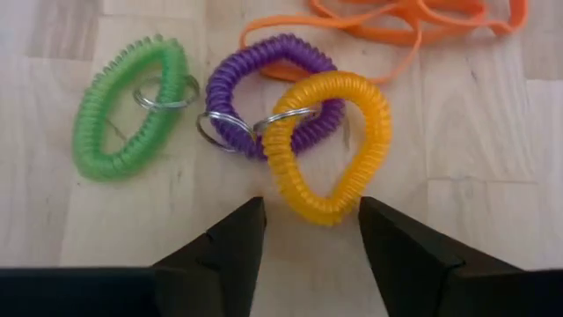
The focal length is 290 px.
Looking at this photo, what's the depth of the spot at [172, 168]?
~4 inches.
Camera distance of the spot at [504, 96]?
~5 inches.
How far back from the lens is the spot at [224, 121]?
~4 inches.
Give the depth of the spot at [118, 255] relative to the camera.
~4 inches.
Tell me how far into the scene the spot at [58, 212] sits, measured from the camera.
~4 inches.
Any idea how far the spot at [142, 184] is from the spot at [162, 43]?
~2 inches.
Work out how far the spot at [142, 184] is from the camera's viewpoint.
~4 inches.
